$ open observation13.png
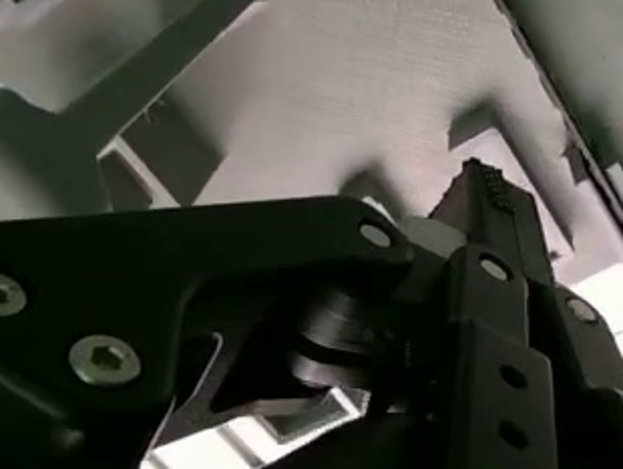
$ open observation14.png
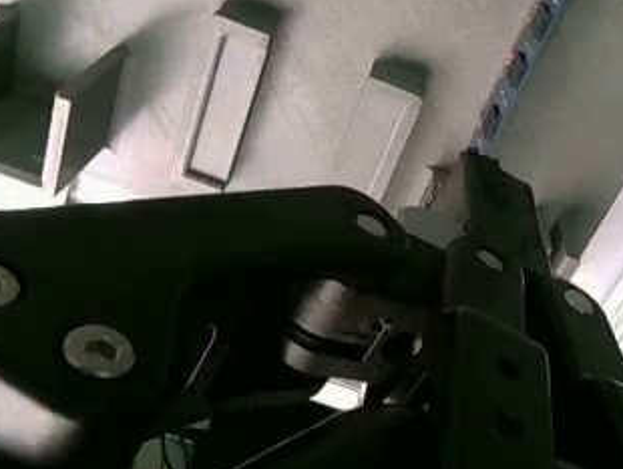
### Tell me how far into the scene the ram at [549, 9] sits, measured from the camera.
The ram at [549, 9] appears at a camera distance of 20.9 centimetres.

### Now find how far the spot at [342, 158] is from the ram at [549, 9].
The 3D distance between the ram at [549, 9] and the spot at [342, 158] comes to 7.7 centimetres.

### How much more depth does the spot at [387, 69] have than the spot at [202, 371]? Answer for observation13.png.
The depth gap between the spot at [202, 371] and the farther spot at [387, 69] is 15.3 centimetres.

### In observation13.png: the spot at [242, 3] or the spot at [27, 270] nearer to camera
Checking the spot at [242, 3] against the spot at [27, 270], the one with less depth is the spot at [27, 270].

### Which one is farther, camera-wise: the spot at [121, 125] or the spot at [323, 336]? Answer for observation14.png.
Of the two, the spot at [121, 125] and the spot at [323, 336], the farther is the spot at [121, 125].

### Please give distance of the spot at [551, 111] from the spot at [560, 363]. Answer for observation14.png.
The distance separating the spot at [551, 111] and the spot at [560, 363] is roughly 14.6 centimetres.

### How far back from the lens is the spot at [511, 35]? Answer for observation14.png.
The z-distance from the camera to the spot at [511, 35] is 23.1 centimetres.

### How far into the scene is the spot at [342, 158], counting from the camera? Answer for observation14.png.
The depth of the spot at [342, 158] is 25.1 centimetres.

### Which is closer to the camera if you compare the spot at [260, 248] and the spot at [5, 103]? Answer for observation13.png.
Of the spot at [260, 248] and the spot at [5, 103], the lower depth value goes to the spot at [260, 248].

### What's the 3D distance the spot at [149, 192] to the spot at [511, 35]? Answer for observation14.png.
As the crow flies, the spot at [149, 192] to the spot at [511, 35] is 13.1 centimetres.

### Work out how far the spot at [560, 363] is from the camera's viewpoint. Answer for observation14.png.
The z-distance from the camera to the spot at [560, 363] is 11.1 centimetres.

